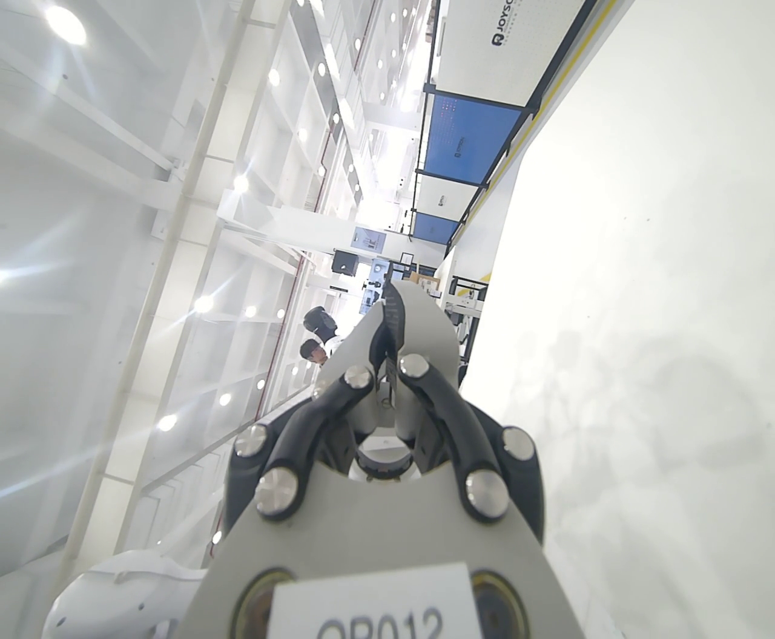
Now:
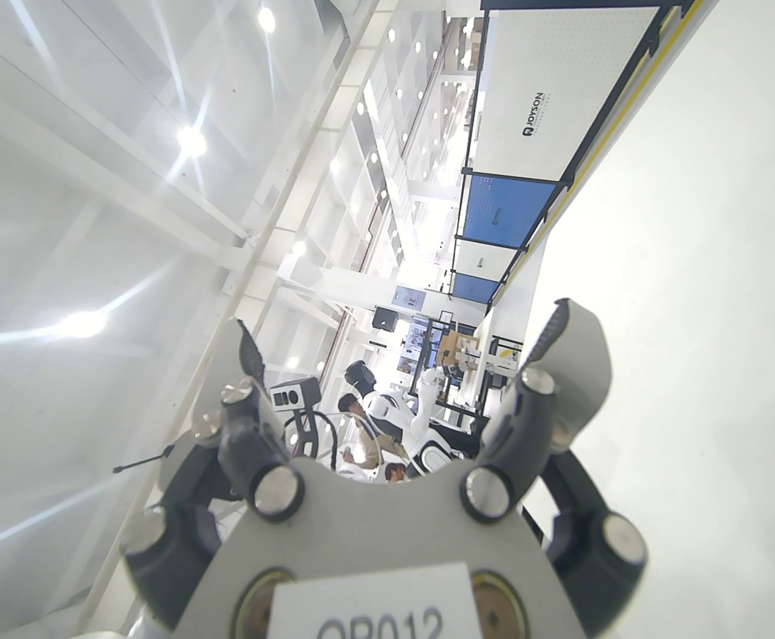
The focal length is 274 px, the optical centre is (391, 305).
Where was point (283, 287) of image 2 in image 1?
[226, 230]
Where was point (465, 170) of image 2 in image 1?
[427, 88]
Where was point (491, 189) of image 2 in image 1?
[454, 114]
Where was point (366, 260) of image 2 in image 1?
[320, 198]
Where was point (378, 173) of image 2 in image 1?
[328, 91]
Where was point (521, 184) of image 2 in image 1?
[486, 108]
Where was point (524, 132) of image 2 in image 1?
[494, 40]
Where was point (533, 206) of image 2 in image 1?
[497, 135]
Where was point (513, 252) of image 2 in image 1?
[474, 189]
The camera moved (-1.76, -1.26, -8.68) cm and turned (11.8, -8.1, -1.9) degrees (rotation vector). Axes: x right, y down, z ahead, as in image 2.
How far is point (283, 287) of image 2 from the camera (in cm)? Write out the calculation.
In image 1: (226, 230)
Lens distortion: small
Corrected for the turn = (226, 230) rotated by (-11.8, 8.1, 1.9) degrees = (281, 287)
Shift in x = 281 - 283 = -2 px, too small to triangulate
Estimated depth: about 715.1 cm
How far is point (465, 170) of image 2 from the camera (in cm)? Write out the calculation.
In image 1: (427, 88)
Lens distortion: small
Corrected for the turn = (427, 88) rotated by (-11.8, 8.1, 1.9) degrees = (466, 165)
Shift in y = 165 - 170 = -5 px, too small to triangulate
Estimated depth: about 300.4 cm
